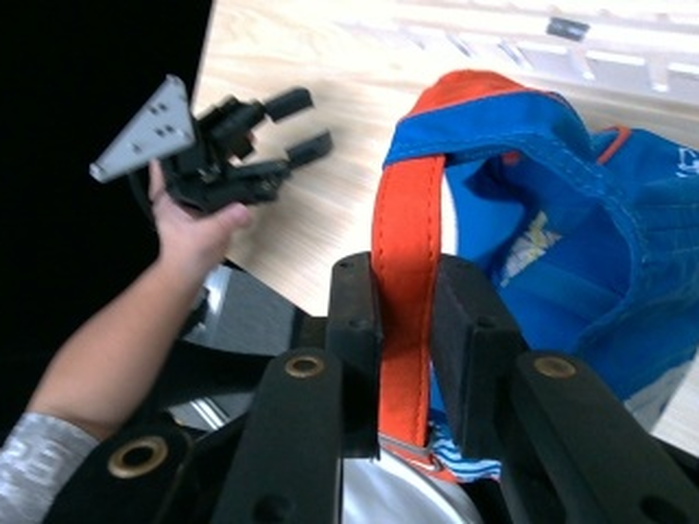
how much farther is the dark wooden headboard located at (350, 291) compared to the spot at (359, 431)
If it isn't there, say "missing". missing
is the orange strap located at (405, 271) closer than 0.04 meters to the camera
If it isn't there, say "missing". no
